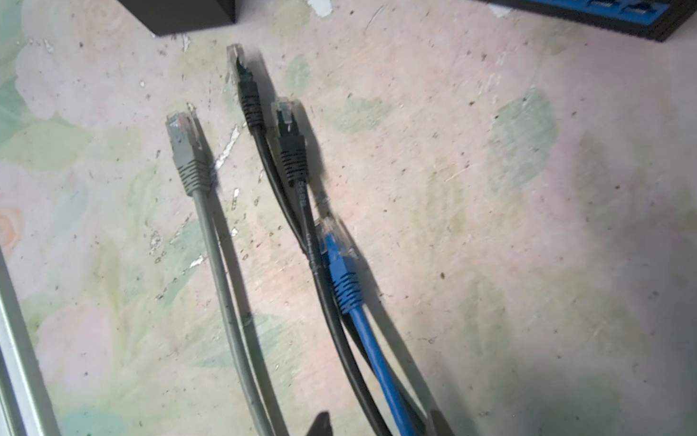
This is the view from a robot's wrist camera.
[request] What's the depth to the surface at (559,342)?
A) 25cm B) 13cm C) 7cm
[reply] B
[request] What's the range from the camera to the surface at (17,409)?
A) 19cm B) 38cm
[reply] A
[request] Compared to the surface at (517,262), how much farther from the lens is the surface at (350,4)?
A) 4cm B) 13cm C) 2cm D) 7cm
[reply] A
